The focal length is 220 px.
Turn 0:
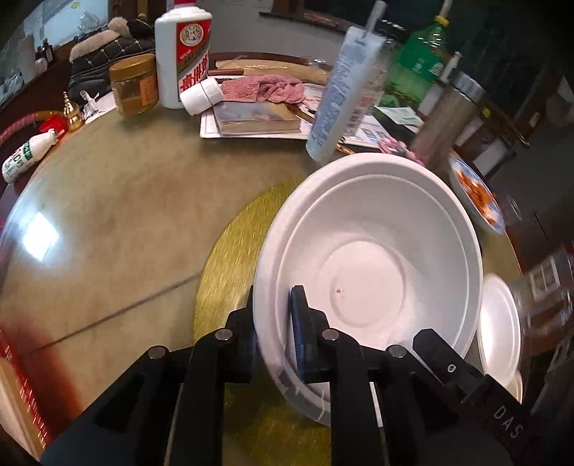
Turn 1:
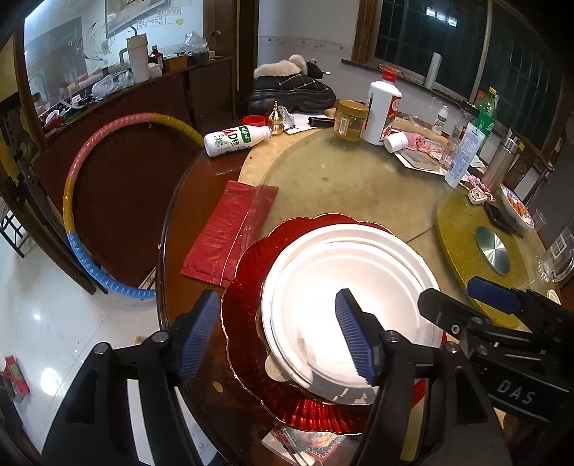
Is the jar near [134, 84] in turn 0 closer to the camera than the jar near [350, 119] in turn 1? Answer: Yep
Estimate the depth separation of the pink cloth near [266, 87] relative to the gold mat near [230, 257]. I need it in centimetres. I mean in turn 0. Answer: 10.4
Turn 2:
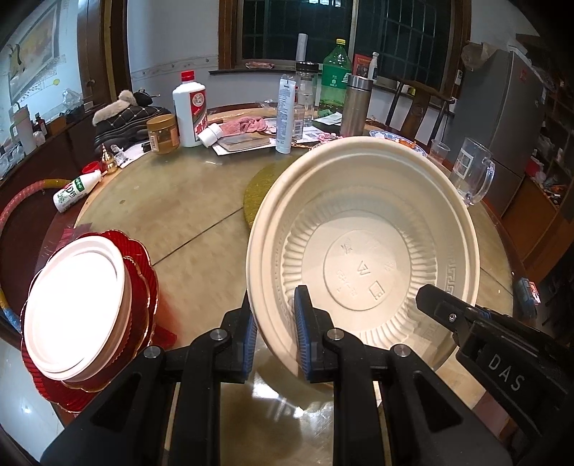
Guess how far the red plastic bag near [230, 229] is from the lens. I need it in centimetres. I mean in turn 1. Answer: 29.3
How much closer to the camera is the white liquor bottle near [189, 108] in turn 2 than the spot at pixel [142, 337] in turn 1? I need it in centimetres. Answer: 44.6
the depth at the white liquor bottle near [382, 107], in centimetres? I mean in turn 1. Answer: 38.6
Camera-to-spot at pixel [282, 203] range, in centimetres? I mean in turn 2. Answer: 10.9
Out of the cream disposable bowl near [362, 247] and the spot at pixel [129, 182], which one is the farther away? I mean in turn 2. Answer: spot at pixel [129, 182]
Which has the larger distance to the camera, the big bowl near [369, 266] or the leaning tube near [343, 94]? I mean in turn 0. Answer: leaning tube
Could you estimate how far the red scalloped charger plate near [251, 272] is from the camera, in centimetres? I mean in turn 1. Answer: 18.6
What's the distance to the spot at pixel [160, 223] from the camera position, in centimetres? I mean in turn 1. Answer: 109.8
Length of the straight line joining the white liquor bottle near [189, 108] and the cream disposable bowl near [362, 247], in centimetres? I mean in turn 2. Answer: 45.9
